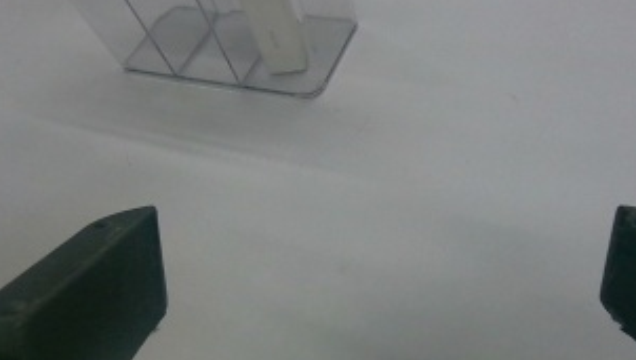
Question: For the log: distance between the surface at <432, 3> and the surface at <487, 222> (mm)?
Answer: 132 mm

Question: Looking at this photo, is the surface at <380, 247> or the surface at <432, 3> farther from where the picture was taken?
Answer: the surface at <432, 3>

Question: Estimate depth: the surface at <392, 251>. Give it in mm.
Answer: 165 mm

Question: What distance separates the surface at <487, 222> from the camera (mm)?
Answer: 162 mm

